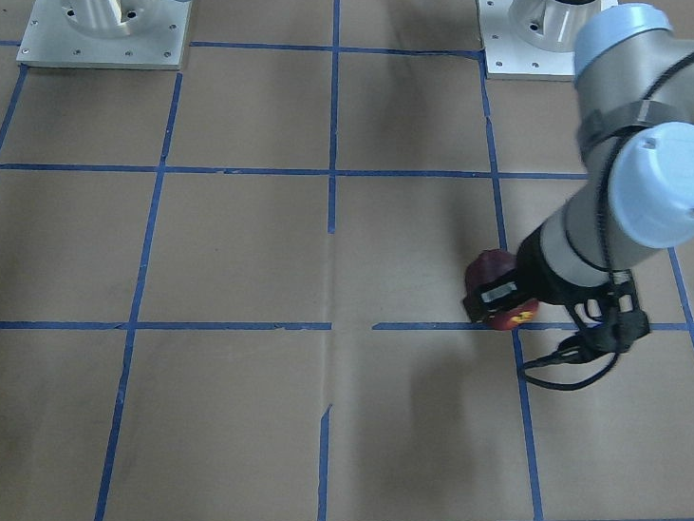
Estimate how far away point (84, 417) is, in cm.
78.2
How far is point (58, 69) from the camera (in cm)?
104.1
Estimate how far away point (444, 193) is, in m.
0.96
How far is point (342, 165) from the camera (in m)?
0.98
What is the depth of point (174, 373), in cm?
81.3
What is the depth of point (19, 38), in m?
1.07
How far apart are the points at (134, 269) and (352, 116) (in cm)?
39.1
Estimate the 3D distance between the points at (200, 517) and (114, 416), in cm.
15.8
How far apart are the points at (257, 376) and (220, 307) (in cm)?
10.8
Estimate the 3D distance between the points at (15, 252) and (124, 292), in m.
0.16
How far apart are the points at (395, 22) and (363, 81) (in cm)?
14.8
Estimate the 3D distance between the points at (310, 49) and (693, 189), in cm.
78.2
